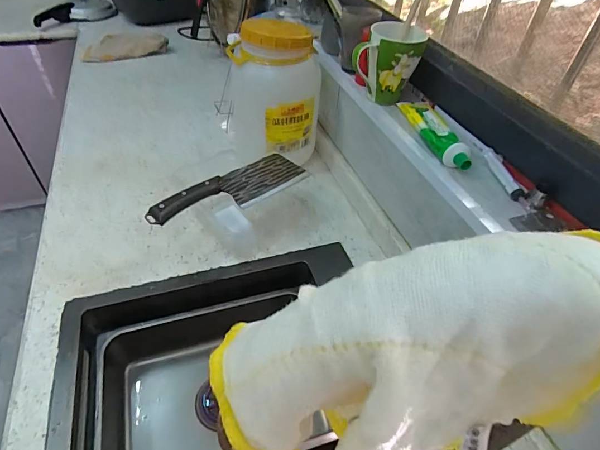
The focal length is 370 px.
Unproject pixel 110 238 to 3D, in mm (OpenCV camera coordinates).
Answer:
(-339, 25, 664)

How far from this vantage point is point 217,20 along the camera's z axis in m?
1.319

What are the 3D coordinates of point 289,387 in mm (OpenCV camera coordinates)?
(-4, 61, 139)

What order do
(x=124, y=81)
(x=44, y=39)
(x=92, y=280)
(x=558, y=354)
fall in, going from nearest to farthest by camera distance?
1. (x=558, y=354)
2. (x=92, y=280)
3. (x=124, y=81)
4. (x=44, y=39)

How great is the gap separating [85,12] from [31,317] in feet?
4.259

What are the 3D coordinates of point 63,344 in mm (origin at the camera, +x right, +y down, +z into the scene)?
(-329, 166, 515)

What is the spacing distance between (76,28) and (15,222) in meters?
0.935

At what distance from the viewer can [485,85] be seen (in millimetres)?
555

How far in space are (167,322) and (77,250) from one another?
209 millimetres

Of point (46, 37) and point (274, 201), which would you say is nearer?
point (274, 201)

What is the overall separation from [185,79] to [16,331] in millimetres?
1080

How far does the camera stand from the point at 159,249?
2.119 ft

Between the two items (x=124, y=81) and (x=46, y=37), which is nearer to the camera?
(x=124, y=81)

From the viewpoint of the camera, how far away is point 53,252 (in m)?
0.635

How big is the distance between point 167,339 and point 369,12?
2.245ft

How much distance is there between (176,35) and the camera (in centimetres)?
133.3

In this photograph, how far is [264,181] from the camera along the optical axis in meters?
0.654

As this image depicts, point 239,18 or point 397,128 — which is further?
point 239,18

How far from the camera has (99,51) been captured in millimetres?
1238

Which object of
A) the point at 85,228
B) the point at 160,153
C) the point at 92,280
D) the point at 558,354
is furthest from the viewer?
the point at 160,153

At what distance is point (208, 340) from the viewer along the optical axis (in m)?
0.632

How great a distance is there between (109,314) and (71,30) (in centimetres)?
123.2

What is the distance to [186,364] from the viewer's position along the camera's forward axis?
0.621 metres
